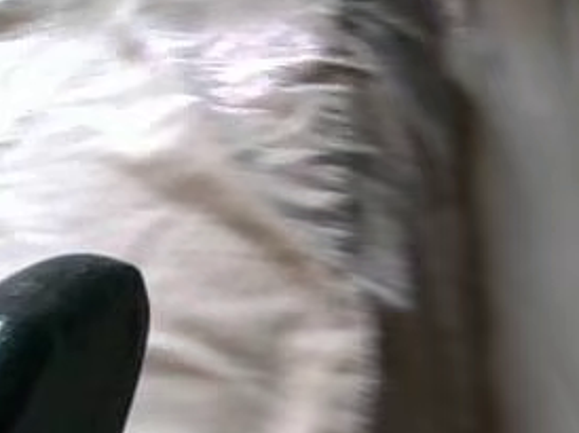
> How far away from the viewer does the spot at pixel (x=104, y=199) sit?
A. 374 mm B. 213 mm
A
> Report the depth value at the spot at pixel (x=167, y=404).
A. 562 mm B. 287 mm
B
> camera to the spot at pixel (x=423, y=286) longer than camera to the spot at pixel (x=537, y=43)?
A. Yes B. No
B
